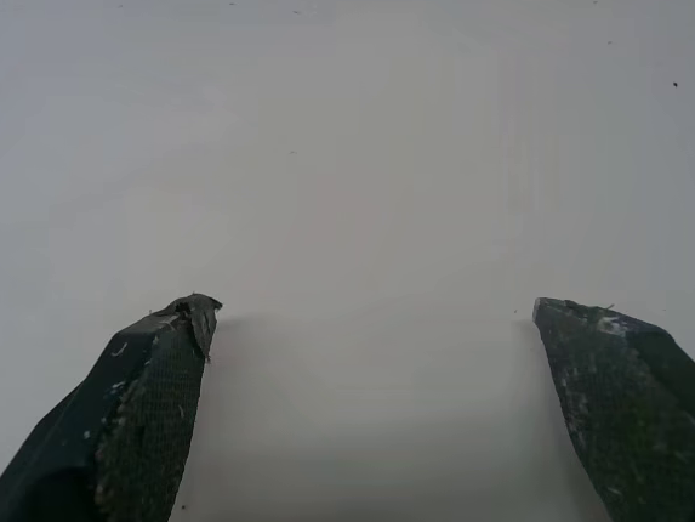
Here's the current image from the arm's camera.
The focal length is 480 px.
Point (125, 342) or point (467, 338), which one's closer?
The closer one is point (125, 342).
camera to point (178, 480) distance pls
Looks like 78 millimetres.
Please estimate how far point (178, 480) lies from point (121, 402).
Estimated: 24 millimetres.
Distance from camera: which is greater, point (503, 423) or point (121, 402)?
Point (503, 423) is the farther one.
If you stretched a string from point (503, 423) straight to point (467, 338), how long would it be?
Just about 20 millimetres.
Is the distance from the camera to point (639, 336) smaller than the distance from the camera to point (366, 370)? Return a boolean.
True
